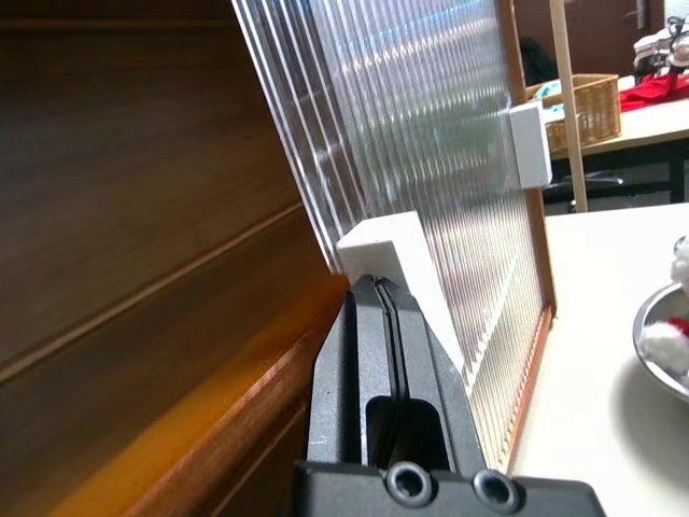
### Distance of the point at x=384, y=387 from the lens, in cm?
6.9cm from the camera.

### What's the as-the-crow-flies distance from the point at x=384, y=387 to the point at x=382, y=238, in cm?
My estimate is 4.3cm.

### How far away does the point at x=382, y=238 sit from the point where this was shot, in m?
I'd estimate 0.104m.

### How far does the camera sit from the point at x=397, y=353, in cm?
About 7.7cm.

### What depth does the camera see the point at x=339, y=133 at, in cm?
The point at x=339, y=133 sits about 11.2cm away.

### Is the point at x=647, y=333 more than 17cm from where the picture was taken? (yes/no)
Yes.

